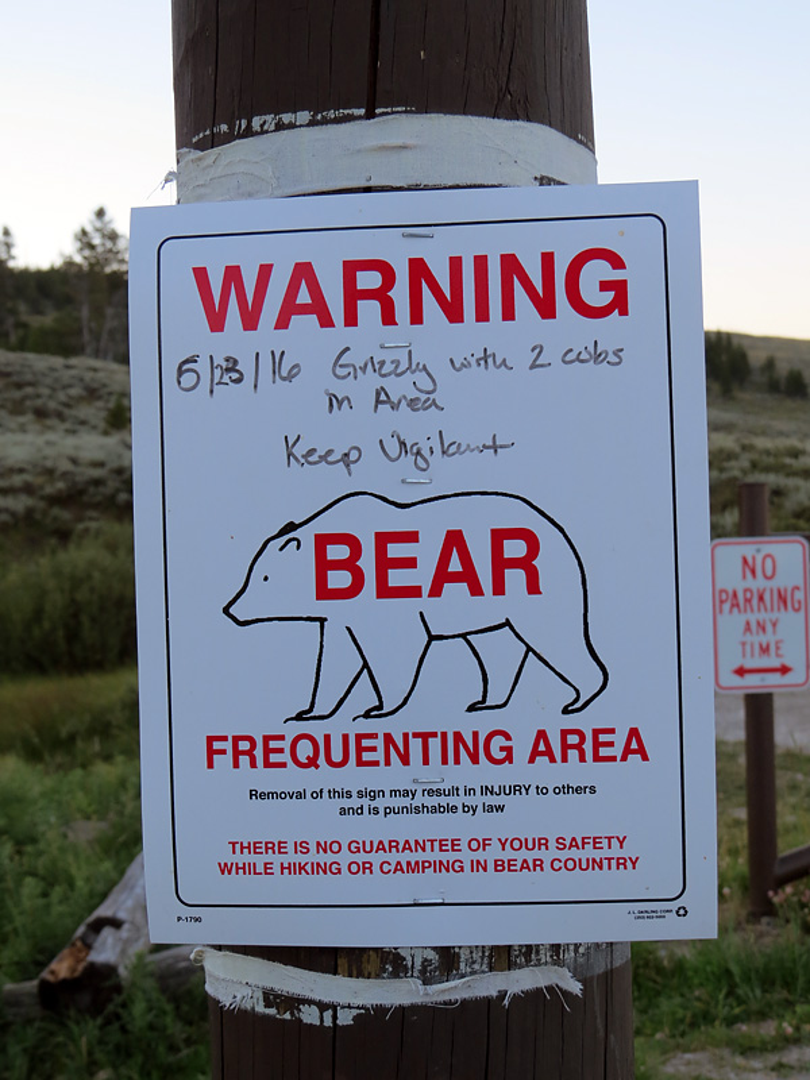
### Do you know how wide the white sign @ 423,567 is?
The white sign @ 423,567 is approximately 0.325 meters in width.

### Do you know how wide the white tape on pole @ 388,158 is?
The white tape on pole @ 388,158 is approximately 0.040 meters in width.

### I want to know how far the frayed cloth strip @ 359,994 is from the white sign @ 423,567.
Measured point to point, the frayed cloth strip @ 359,994 and the white sign @ 423,567 are 0.249 meters apart.

